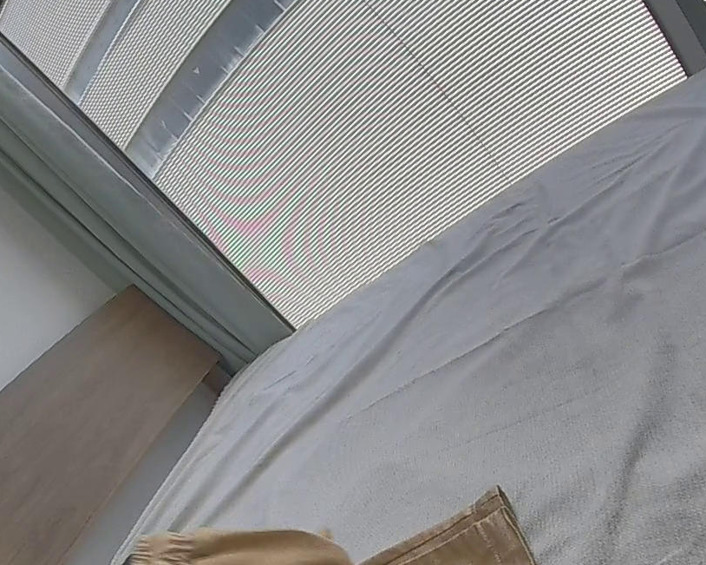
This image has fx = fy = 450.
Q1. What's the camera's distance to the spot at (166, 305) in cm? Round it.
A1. 141 centimeters.

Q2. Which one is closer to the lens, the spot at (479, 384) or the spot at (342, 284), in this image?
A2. The spot at (479, 384).

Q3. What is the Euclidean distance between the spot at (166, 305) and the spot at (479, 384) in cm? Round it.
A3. 123 centimeters.

